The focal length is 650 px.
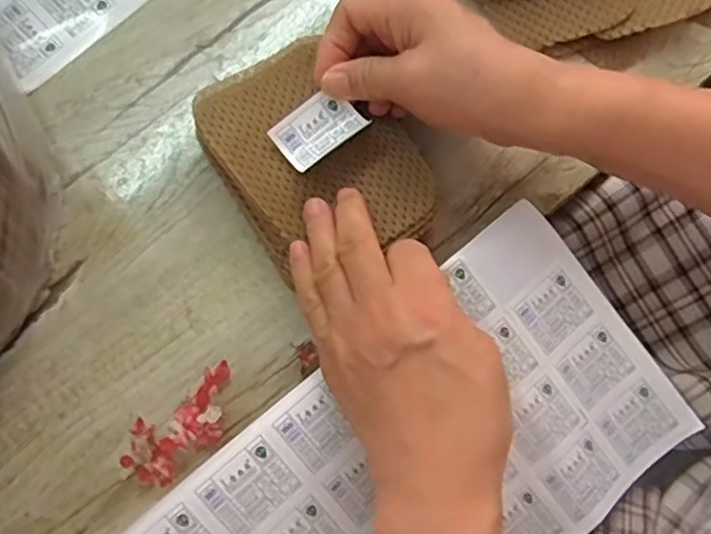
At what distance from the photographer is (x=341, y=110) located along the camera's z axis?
0.352 meters

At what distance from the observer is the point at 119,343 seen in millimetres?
362

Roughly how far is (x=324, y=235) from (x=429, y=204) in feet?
0.202

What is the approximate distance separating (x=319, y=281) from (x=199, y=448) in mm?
116

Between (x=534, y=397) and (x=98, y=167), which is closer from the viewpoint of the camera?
(x=534, y=397)

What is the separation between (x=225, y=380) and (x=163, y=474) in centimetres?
5.6

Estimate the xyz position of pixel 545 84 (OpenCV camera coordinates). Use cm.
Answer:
(9.0, -8.6, 30.4)

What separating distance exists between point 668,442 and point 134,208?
334 millimetres

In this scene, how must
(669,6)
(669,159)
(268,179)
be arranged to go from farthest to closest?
(669,6) > (268,179) > (669,159)

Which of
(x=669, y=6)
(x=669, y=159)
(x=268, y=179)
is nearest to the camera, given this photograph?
(x=669, y=159)

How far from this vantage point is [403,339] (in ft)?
0.894

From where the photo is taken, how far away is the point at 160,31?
16.09 inches

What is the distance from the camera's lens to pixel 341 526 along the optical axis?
0.326 m

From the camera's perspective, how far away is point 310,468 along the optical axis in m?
0.317

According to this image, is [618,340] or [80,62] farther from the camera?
[80,62]

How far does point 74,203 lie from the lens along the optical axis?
38.2cm

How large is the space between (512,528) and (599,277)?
156 mm

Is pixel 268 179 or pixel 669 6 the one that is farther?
pixel 669 6

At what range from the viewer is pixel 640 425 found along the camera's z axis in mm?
362

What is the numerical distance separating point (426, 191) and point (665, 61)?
186 mm

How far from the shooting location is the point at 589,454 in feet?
1.157

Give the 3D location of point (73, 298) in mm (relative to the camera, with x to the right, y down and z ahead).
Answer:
(-156, 18, 369)

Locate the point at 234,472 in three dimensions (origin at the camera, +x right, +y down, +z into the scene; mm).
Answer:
(-56, 96, 307)
